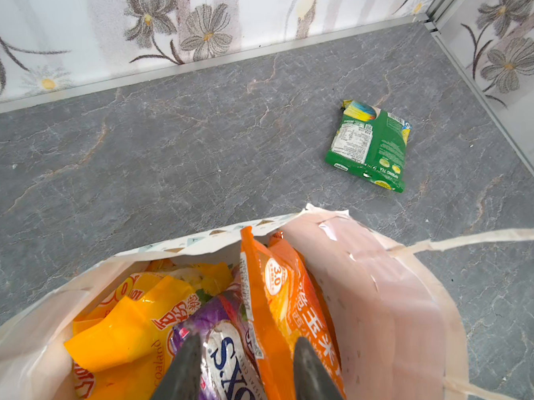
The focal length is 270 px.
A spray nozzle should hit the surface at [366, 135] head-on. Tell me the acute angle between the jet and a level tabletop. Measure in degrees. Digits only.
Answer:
83
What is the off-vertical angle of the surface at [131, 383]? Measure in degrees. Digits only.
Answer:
47
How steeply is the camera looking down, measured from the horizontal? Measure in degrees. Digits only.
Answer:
67
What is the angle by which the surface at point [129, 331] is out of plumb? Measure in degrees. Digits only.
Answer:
69
